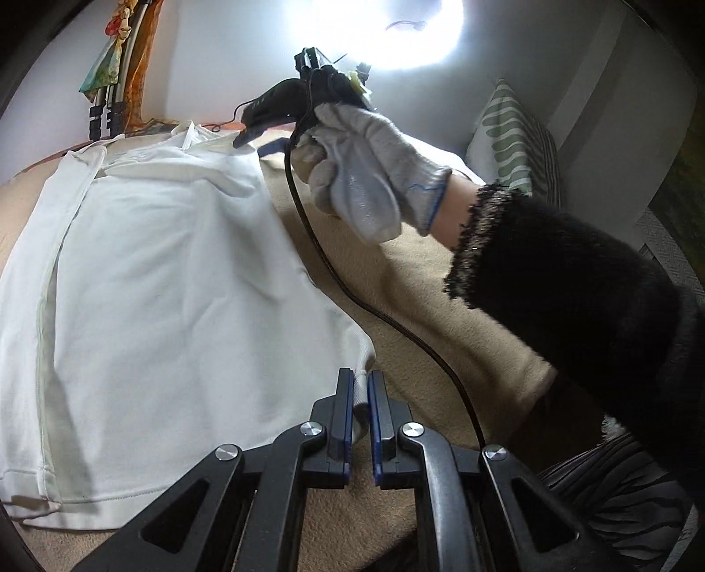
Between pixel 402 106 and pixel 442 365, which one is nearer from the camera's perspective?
pixel 442 365

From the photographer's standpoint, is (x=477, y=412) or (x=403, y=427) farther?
(x=477, y=412)

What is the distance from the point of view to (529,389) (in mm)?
216

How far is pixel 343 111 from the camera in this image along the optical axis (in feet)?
0.675

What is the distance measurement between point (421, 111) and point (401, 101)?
8.6 cm

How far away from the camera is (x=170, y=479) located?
82 millimetres

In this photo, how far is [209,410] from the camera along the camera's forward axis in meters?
0.115

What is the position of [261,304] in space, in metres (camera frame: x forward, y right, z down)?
(0.166, -0.061, 0.000)

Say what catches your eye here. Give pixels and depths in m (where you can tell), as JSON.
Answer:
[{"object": "black cable", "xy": [334, 273]}, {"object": "bright ring light", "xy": [378, 31]}, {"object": "striped cushion", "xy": [511, 141], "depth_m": 0.672}]

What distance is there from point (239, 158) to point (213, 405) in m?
0.306

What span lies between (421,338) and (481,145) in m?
0.878

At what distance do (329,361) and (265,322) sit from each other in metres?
0.046

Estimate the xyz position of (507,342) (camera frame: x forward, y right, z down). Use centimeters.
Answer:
(24.9, 15.8, 4.0)

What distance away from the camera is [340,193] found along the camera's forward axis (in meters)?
0.212

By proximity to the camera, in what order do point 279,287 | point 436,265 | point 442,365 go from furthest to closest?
1. point 436,265
2. point 442,365
3. point 279,287

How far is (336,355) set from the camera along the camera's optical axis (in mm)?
154

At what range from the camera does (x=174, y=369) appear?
0.120 metres

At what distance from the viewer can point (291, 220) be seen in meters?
0.251
